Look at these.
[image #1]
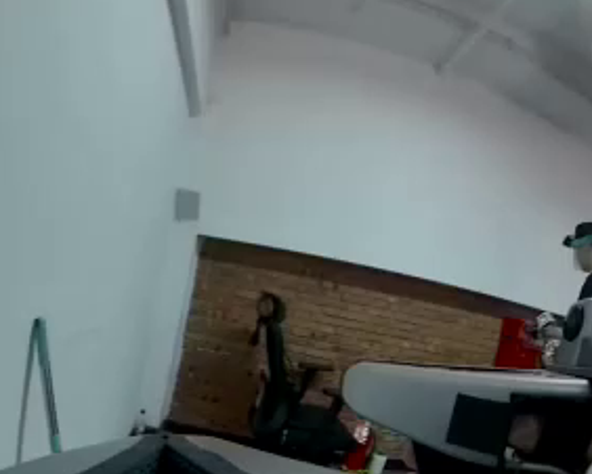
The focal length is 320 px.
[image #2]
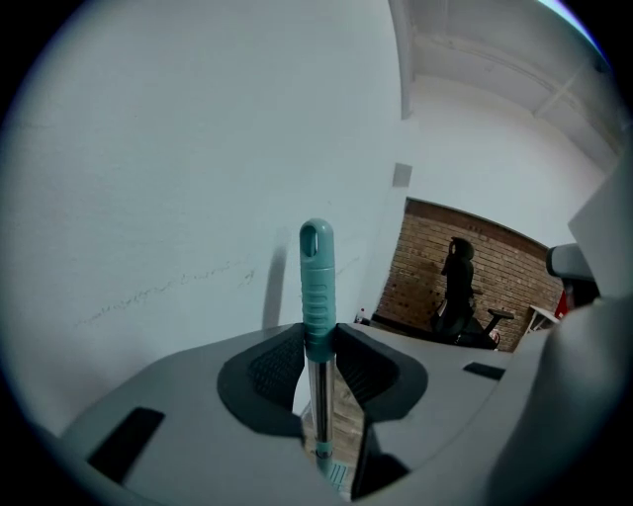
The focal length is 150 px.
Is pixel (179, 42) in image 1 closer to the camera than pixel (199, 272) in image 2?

no

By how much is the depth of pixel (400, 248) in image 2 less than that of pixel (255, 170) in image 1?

0.66 metres

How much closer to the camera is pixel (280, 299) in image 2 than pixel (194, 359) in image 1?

1.87 metres

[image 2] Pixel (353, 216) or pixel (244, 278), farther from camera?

pixel (353, 216)

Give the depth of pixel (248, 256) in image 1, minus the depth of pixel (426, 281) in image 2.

0.84 metres

